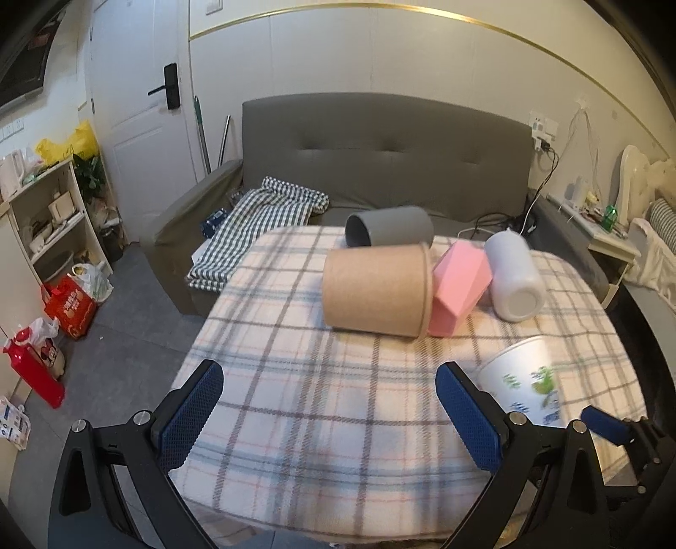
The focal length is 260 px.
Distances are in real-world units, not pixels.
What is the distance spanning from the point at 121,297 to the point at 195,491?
1.408 meters

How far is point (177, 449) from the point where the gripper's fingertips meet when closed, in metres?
0.086

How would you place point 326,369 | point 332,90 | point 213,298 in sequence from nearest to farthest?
1. point 326,369
2. point 213,298
3. point 332,90

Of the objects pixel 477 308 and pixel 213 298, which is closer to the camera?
pixel 477 308

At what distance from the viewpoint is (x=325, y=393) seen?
0.201 metres

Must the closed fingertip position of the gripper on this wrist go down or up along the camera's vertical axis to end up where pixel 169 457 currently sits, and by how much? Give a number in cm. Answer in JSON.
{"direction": "down", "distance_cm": 1.6}

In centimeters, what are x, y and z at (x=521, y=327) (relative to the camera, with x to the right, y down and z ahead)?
(22.7, 4.6, 24.3)

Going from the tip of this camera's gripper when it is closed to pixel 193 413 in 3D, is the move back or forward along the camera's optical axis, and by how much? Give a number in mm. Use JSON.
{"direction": "back", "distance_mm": 55}

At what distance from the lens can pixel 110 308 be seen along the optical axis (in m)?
1.027

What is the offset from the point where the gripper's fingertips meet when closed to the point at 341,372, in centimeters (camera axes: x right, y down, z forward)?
(1.1, 3.7, 8.6)

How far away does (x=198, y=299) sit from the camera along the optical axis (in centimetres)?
69.9

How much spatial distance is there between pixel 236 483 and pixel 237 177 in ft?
3.447

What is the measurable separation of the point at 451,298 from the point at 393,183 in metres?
0.779

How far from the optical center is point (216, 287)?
0.639 meters

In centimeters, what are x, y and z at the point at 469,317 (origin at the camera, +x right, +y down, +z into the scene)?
(15.7, 3.2, 26.0)

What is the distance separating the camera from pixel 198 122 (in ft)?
2.648

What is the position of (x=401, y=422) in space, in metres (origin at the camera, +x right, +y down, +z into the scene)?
(0.057, 0.104, 0.179)

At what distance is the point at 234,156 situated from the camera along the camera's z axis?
1.024m

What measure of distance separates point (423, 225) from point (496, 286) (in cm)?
11.7

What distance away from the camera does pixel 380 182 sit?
88.3cm

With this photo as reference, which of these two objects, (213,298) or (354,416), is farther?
(213,298)

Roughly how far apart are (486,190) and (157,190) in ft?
5.404

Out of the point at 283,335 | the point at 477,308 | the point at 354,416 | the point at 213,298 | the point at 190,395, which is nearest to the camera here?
the point at 190,395

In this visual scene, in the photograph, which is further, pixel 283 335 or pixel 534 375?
pixel 283 335

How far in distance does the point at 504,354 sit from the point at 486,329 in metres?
0.096

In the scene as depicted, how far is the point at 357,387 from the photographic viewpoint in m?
0.205

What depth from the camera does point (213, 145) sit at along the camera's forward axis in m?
0.995
